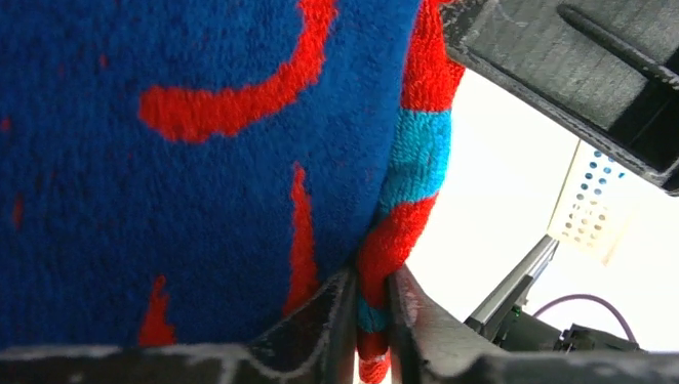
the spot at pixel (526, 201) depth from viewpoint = 369 millimetres
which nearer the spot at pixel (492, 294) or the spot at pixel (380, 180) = The spot at pixel (380, 180)
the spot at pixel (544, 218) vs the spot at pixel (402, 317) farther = The spot at pixel (544, 218)
